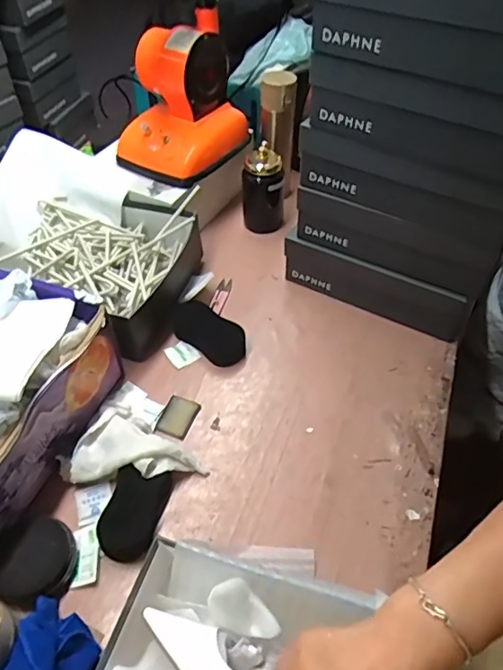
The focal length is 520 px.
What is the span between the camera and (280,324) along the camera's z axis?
84.8cm

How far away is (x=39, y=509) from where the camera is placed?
2.074 feet

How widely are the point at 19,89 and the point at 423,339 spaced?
881 mm

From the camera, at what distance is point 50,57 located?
104.6 centimetres

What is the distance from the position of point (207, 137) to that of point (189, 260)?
22.4 cm

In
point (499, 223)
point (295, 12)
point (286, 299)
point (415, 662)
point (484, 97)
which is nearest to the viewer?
point (415, 662)

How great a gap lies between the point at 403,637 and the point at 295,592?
183 millimetres

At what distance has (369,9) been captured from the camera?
54.9 cm

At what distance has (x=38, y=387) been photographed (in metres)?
0.60

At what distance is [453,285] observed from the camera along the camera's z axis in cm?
74.5

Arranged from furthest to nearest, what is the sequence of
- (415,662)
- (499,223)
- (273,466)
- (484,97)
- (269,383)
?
1. (269,383)
2. (273,466)
3. (499,223)
4. (484,97)
5. (415,662)

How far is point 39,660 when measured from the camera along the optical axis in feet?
1.62

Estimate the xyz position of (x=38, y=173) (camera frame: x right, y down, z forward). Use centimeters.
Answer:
(-37.4, -28.2, 91.4)

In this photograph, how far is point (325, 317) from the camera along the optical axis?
85.0 centimetres

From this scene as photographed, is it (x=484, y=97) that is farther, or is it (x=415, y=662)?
(x=484, y=97)

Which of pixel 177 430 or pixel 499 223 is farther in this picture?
pixel 177 430

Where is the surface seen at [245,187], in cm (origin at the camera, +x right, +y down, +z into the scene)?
(-1.1, -27.2, 95.9)

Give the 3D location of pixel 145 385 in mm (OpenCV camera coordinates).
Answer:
(-157, 75, 775)

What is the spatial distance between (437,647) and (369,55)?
568 millimetres

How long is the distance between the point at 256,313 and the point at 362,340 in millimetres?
177

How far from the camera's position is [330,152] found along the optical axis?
70.1 centimetres

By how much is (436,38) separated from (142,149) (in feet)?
1.77

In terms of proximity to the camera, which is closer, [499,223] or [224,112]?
[499,223]
